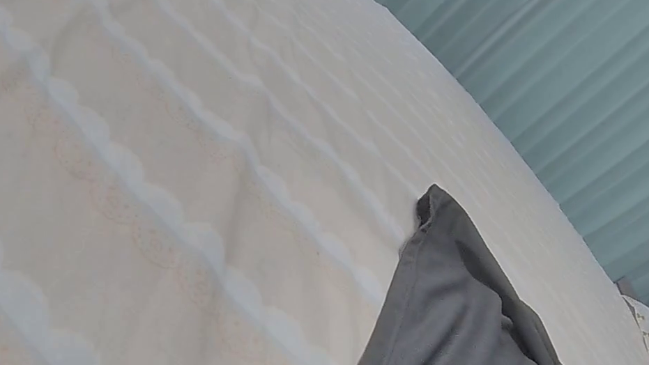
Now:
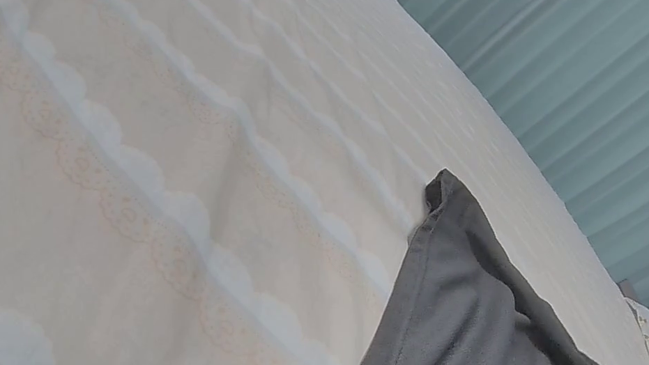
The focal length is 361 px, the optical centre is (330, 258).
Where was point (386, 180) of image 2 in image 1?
[379, 198]
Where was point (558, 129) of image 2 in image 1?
[552, 131]
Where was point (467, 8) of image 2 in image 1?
[459, 14]
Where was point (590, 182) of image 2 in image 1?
[585, 181]
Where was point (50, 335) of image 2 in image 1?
[99, 349]
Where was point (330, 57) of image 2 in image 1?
[325, 80]
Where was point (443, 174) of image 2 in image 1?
[432, 189]
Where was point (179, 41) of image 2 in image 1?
[186, 78]
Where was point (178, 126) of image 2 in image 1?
[192, 161]
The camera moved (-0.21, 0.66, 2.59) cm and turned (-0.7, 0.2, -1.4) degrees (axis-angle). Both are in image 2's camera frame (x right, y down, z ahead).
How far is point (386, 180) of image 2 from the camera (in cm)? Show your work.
Match in image 1: (379, 198)
Lens distortion: small
Corrected for the turn = (379, 198) rotated by (0.7, -0.2, 1.4) degrees = (379, 195)
Parallax in y = 195 - 180 = 15 px
Pixels from centre = 195 - 258 = -63 px
Depth = (focal length × move down - pixels from centre × move ahead) / parallax = (361 × 0.66 - (-63) × 2.59) / 15 = (238.26 - (-163.17)) / 15 = 401.43 / 15 = 26.8 cm
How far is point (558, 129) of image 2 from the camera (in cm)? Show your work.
Match in image 1: (552, 131)
Lens distortion: too large to triangulate
Depth ≈ 131.0 cm
